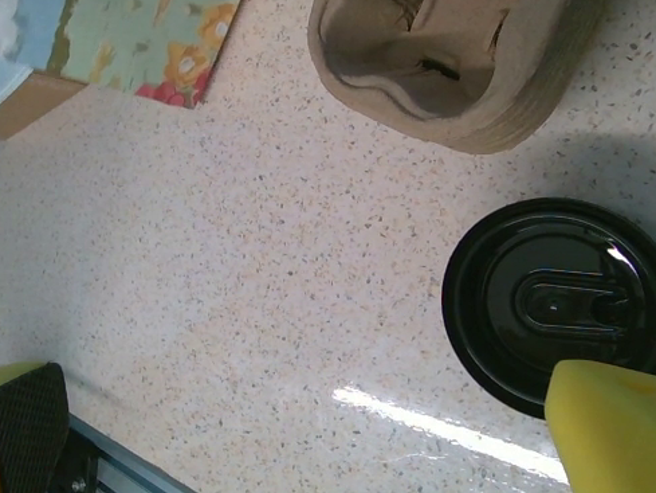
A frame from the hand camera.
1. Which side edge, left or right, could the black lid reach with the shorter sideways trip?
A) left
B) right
B
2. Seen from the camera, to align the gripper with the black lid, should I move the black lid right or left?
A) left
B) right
A
